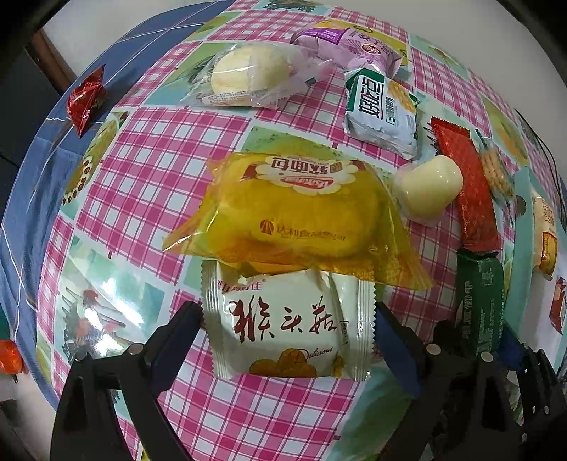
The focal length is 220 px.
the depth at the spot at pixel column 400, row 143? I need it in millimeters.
Roughly 119mm from the viewpoint.
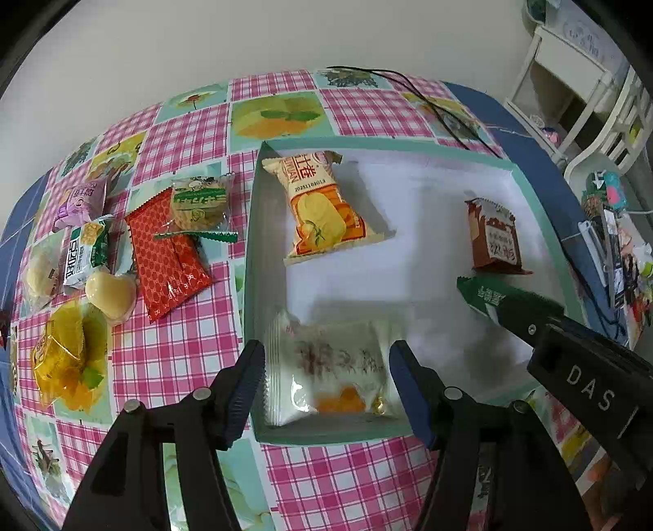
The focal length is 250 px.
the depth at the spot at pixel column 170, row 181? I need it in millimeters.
Roughly 211mm from the viewpoint.
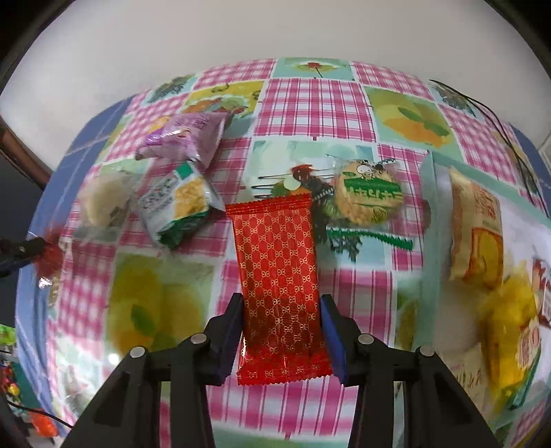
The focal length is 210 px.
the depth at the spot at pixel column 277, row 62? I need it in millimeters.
Roughly 245mm from the viewpoint.
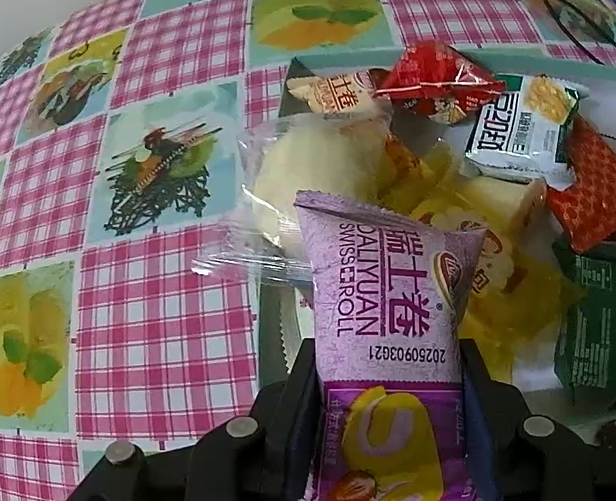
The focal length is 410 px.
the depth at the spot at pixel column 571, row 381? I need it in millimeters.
Roughly 149mm from the viewpoint.
